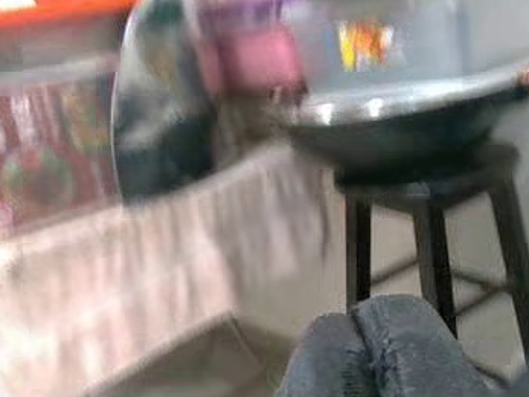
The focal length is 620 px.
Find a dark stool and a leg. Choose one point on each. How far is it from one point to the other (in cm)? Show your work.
Dark stool: pixel (473, 171), depth ≈ 79.6 cm
Leg: pixel (429, 217), depth ≈ 79.8 cm
Offset across the image ≈ 8.2 cm
Depth offset = 79.8 - 79.6 = 0.2 cm
Total distance = √(offset across the image² + depth offset²) = √(8.2² + 0.2²) = 8.2 cm
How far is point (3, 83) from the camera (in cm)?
74.3
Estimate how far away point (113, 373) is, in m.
0.854
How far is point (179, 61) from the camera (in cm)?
90.2
